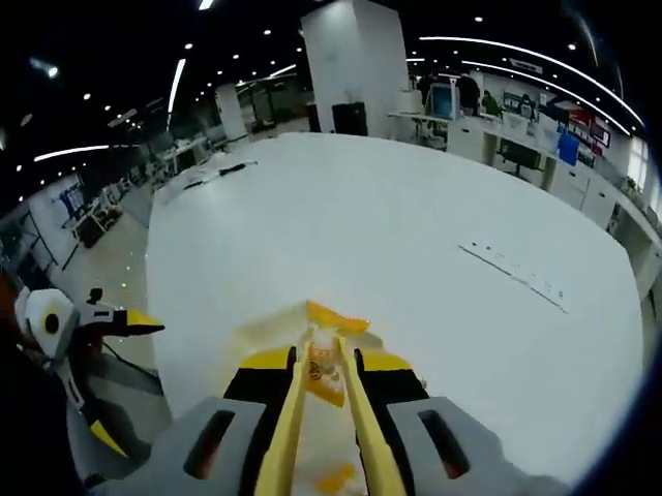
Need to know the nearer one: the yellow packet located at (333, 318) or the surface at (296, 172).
the yellow packet located at (333, 318)
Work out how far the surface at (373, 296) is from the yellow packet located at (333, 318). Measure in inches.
3.3 inches
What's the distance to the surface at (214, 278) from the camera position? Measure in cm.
40.5 centimeters
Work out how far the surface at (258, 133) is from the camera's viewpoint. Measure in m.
4.841 meters
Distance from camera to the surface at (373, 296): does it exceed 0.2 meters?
yes
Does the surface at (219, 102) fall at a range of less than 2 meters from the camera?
no
